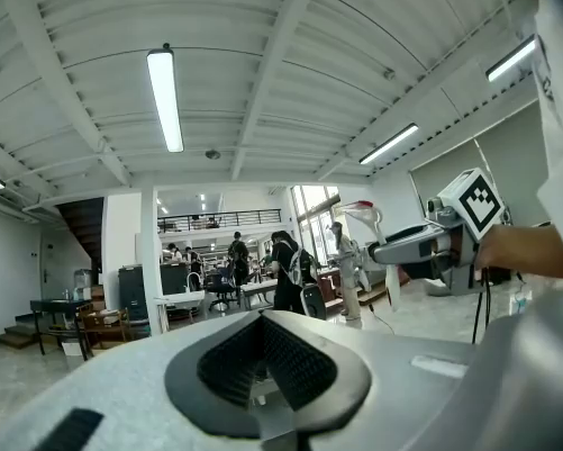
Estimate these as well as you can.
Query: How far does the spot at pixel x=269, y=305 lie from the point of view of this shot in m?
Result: 2.73 m
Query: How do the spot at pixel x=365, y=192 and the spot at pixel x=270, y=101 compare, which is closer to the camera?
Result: the spot at pixel x=270, y=101
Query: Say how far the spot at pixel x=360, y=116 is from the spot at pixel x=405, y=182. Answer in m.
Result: 2.54 m
